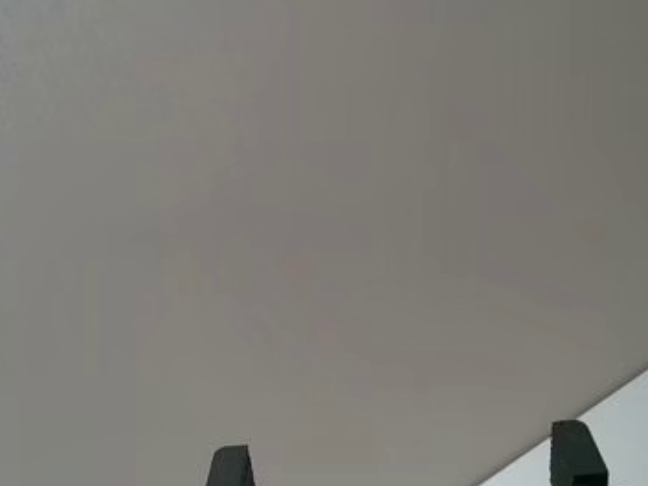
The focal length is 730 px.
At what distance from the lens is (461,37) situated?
14.28 inches

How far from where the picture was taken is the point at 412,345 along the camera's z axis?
37.9 centimetres

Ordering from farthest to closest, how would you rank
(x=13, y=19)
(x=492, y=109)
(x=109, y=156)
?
(x=492, y=109) → (x=109, y=156) → (x=13, y=19)

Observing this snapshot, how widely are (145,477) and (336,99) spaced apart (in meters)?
0.192

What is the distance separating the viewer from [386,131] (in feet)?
1.159

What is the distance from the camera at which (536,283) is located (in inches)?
16.07

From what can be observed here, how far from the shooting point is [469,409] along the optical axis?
400 millimetres

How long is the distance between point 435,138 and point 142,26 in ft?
0.498

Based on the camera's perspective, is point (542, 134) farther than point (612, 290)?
No

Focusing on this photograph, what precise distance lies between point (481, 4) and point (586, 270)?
16.9 centimetres

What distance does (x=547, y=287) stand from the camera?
412 millimetres

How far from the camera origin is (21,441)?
0.306 m

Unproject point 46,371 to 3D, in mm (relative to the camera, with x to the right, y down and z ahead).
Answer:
(-113, 52, 306)

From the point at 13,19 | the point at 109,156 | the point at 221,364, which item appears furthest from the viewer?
the point at 221,364

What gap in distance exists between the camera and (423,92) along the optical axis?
35.9 cm

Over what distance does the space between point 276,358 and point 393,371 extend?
66 mm

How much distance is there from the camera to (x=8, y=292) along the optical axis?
296mm

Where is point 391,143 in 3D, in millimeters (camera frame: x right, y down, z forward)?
(34, -49, 356)

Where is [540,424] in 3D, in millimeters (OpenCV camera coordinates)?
(129, 108, 424)

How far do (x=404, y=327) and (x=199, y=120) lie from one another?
0.488 ft

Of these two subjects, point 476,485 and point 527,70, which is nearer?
point 527,70

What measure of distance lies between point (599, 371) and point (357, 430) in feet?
0.552

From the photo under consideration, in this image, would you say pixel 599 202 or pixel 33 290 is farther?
pixel 599 202
